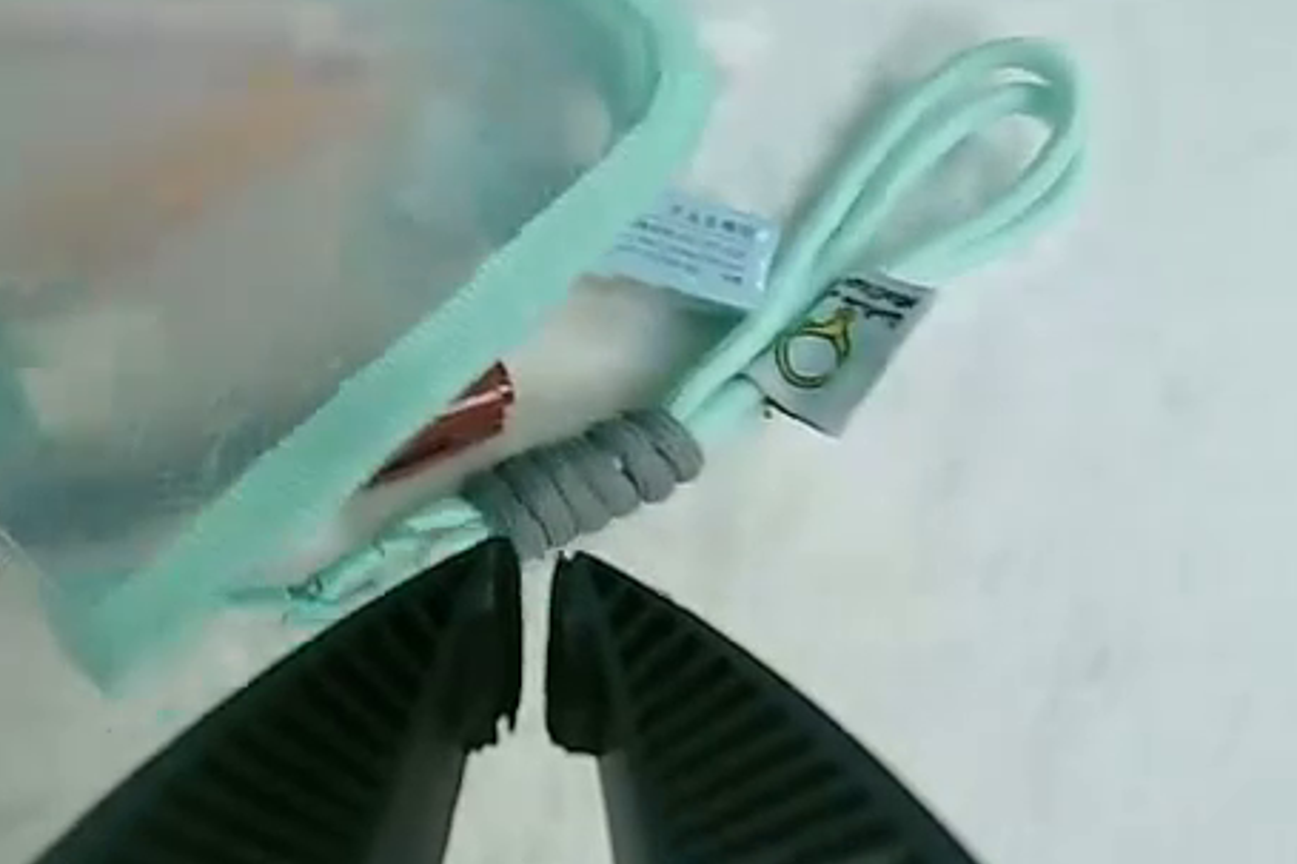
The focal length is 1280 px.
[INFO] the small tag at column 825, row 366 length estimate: 2.9 cm.
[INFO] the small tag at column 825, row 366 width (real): 1.6 cm.
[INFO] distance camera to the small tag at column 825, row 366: 22.2 cm.
